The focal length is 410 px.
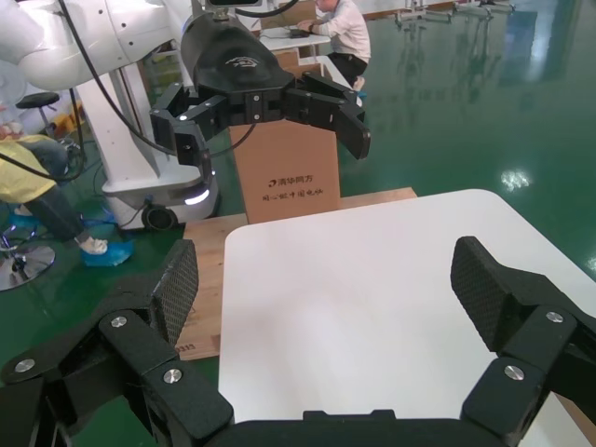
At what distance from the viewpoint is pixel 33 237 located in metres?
2.262

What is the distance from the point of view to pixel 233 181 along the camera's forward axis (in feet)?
8.105

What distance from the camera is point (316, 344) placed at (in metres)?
0.548

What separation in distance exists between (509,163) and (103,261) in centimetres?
216.4

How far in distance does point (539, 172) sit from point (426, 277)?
180.3 cm

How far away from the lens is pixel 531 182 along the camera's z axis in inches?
79.46

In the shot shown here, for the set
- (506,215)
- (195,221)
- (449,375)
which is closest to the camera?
(449,375)

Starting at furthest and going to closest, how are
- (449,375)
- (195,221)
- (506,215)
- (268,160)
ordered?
1. (195,221)
2. (268,160)
3. (506,215)
4. (449,375)

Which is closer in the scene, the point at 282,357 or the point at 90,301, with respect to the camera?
the point at 282,357

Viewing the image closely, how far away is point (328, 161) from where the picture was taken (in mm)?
1459

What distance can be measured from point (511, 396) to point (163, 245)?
7.115ft

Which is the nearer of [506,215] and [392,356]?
[392,356]

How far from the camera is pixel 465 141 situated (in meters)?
2.406

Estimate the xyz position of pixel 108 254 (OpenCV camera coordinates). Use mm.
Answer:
(-925, 153, 1985)

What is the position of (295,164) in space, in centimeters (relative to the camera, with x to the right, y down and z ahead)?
(-0.8, -21.1, 146.1)

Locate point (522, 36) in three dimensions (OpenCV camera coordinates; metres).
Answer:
(2.027, -1.683, 3.626)

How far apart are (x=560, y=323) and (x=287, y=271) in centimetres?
58.6

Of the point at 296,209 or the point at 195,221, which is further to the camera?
the point at 195,221

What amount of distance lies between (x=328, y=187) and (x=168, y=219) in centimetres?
96.7

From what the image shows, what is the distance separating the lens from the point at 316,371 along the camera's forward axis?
0.514 metres

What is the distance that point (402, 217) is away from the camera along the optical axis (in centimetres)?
77.9

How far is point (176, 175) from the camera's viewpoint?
2.028 metres

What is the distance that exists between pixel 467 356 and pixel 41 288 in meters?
2.075
